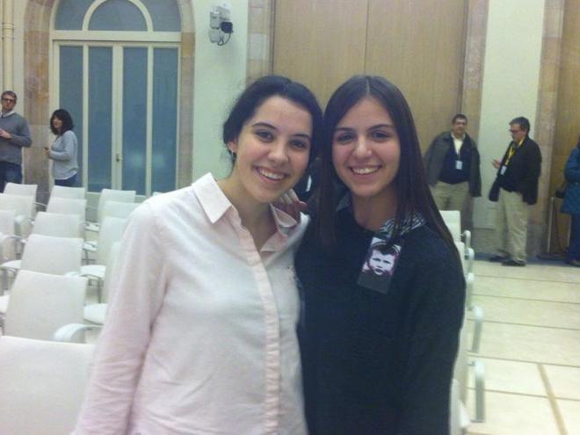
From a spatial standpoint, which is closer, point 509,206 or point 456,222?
point 456,222

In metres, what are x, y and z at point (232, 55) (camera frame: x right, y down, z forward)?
(-0.80, -2.24, 9.98)

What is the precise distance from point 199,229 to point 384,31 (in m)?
8.87

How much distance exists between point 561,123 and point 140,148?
19.4 ft

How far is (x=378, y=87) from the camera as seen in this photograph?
1468 mm

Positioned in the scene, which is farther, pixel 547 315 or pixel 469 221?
pixel 469 221

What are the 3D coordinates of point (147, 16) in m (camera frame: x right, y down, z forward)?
(-2.07, -2.92, 10.42)

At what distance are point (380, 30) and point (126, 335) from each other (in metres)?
8.98

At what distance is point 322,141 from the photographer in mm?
1569

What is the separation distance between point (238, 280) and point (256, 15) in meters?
8.90

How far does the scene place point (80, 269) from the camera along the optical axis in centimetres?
464

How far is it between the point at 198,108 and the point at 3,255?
4993 mm

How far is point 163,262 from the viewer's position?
1.43 m

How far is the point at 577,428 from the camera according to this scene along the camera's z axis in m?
3.86

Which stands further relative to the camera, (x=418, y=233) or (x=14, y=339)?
(x=14, y=339)

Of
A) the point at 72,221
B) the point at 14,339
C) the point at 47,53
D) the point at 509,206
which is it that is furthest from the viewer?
the point at 47,53

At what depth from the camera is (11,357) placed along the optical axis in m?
2.49

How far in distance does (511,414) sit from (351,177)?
9.70ft

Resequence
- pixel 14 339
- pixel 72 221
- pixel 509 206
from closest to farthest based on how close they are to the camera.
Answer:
1. pixel 14 339
2. pixel 72 221
3. pixel 509 206

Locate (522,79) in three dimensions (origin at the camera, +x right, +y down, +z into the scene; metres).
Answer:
(2.93, -1.74, 9.12)

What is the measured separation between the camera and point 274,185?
1.52m

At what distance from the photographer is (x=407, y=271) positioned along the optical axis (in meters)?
1.41

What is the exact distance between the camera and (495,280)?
25.3 feet
